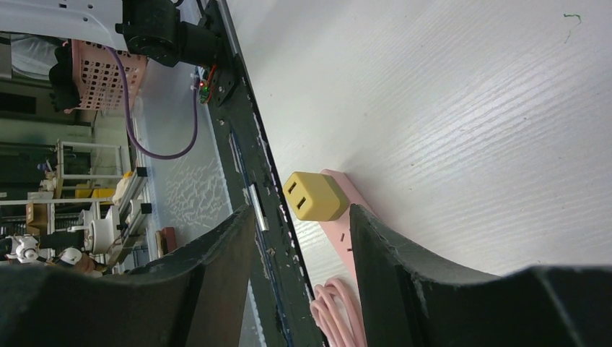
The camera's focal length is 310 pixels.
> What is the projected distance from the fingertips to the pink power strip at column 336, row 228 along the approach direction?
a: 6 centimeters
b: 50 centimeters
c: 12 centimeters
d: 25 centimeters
a
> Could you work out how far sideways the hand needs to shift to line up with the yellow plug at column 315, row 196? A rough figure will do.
Right by 1 centimeter
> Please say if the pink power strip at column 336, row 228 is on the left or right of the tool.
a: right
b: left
a
